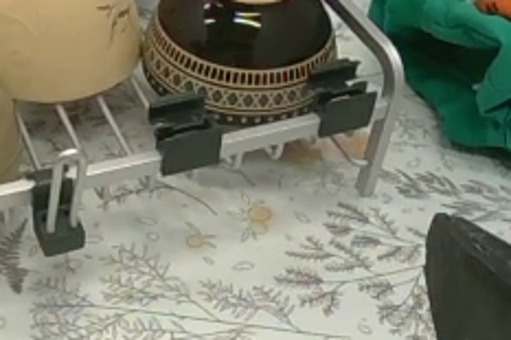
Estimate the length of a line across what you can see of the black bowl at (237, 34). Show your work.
True size ≈ 9.0 cm
Edge pixels: (163, 0), (313, 69)
Size in the image = √((313 − 163)² + (69 − 0)²) = 165 px
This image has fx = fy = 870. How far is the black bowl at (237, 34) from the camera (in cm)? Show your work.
Distance from the camera = focal length × true size / size in the image = 870 × 9.0 / 165 = 47.5 cm
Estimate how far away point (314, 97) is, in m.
0.441
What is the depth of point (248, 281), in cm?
44.2
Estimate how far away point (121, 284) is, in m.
0.433
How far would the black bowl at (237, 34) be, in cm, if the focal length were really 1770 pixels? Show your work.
Distance from the camera = focal length × true size / size in the image = 1770 × 9.0 / 165 = 96.5 cm
